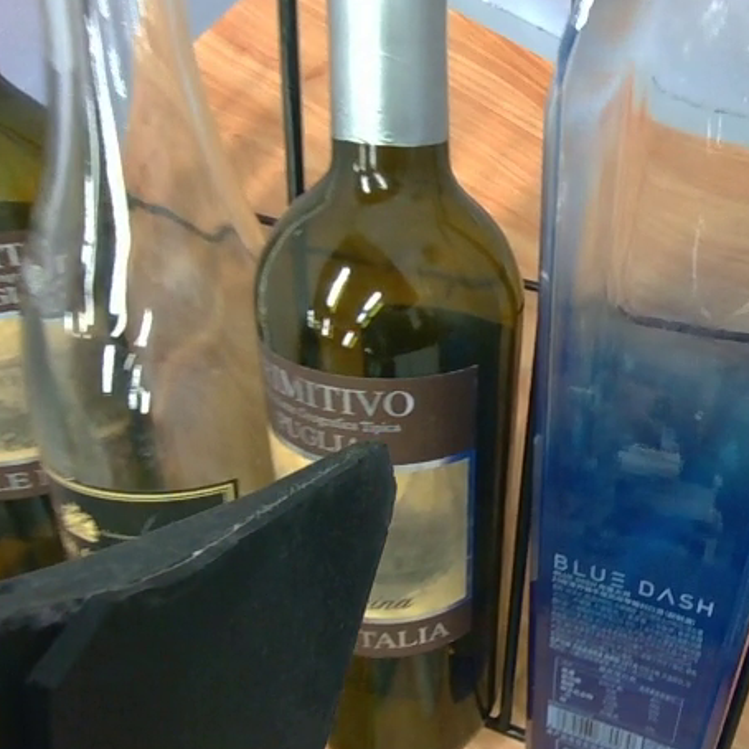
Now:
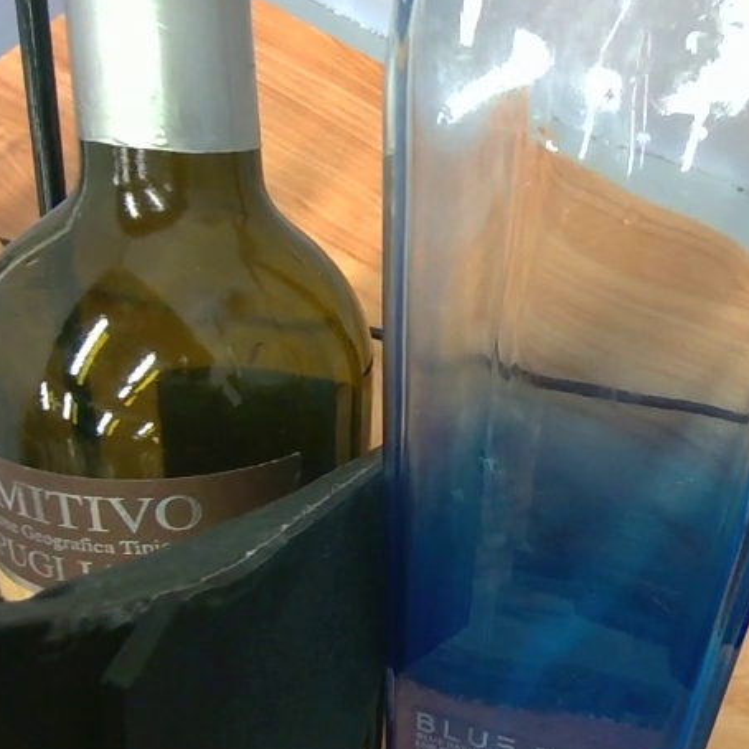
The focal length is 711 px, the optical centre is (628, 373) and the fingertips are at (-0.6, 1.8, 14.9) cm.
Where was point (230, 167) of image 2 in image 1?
[431, 156]
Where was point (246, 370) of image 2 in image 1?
[440, 306]
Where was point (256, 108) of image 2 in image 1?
[447, 111]
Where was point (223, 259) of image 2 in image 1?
[424, 222]
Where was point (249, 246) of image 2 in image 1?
[442, 212]
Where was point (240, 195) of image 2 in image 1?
[436, 176]
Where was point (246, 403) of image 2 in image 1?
[441, 329]
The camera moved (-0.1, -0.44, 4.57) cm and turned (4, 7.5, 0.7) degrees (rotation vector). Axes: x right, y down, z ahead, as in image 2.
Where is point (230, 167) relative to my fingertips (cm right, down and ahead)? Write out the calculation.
Match in image 1: (431, 156)
Lens distortion: small
Corrected for the turn = (431, 156) rotated by (-4, -7.5, -0.7) degrees = (329, 204)
Shift in x = 329 − 230 = 99 px
Pixels from centre = 329 − 628 = -299 px
Depth = (focal length × move right − pixels from centre × move ahead) / shift = (711 × (-0.1) − (-299) × 4.57) / 99 = (-71.1 − (-1366.43)) / 99 = 1295.33 / 99 = 13.1 cm
Right of the camera = (x − centre x) × depth / focal length = (230 − 628) × 13.1 / 711 = -7.3 cm
Down from the camera = (y − centre y) × depth / focal length = (167 − 373) × 13.1 / 711 = -3.8 cm
Offset = (right, down, depth) − fingertips = (-7.3, -3.8, 13.1) − (-0.6, 1.8, 14.9) = (-6.7, -5.6, -1.8) cm
Between the fingers? no
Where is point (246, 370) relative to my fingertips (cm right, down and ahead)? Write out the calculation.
Match in image 1: (440, 306)
Lens distortion: small
Corrected for the turn = (440, 306) rotated by (-4, -7.5, -0.7) degrees = (337, 357)
Shift in x = 337 − 246 = 91 px
Pixels from centre = 337 − 628 = -291 px
Depth = (focal length × move right − pixels from centre × move ahead) / shift = (711 × (-0.1) − (-291) × 4.57) / 91 = (-71.1 − (-1329.87)) / 91 = 1258.77 / 91 = 13.8 cm
Right of the camera = (x − centre x) × depth / focal length = (246 − 628) × 13.8 / 711 = -7.4 cm
Down from the camera = (y − centre y) × depth / focal length = (370 − 373) × 13.8 / 711 = -0.1 cm
Offset = (right, down, depth) − fingertips = (-7.4, -0.1, 13.8) − (-0.6, 1.8, 14.9) = (-6.8, -1.9, -1.1) cm
Between the fingers? no
